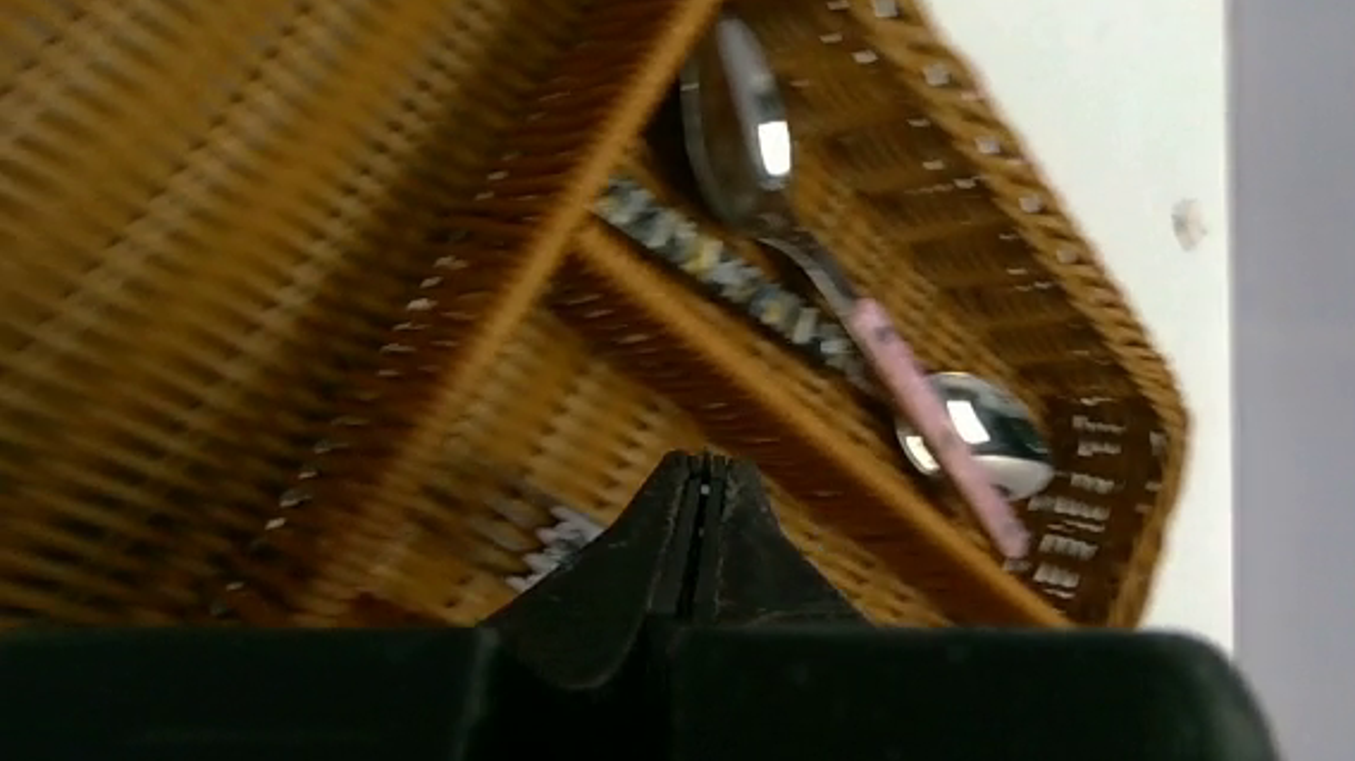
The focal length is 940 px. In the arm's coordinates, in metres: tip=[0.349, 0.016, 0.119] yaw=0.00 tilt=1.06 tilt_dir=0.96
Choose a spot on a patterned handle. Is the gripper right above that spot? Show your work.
Patterned handle: at (714, 254)
Going straight down, the gripper lands at: (432, 416)
Offset right in the picture ≈ 0.075 m
Offset up in the picture ≈ 0.039 m
Picture right, in the arm's axes = (cos(yaw), sin(yaw)) = (cos(0.00), sin(0.00)) = (1.000, 0.000)
Picture up, in the arm's axes = (-sin(yaw), cos(yaw)) = (0.000, 1.000)
Move = offset right × picture right + offset up × picture up = 0.075 × (1.000, 0.000) + 0.039 × (0.000, 1.000) = (0.075, 0.039) m
New position = tip + move = (0.349, 0.016) + (0.075, 0.039) = (0.424, 0.055) m
Distance to move = √(0.075² + 0.039²) = 0.085 m
Lined up (within 0.02 m)? 0.085 ≥ 0.02, so no
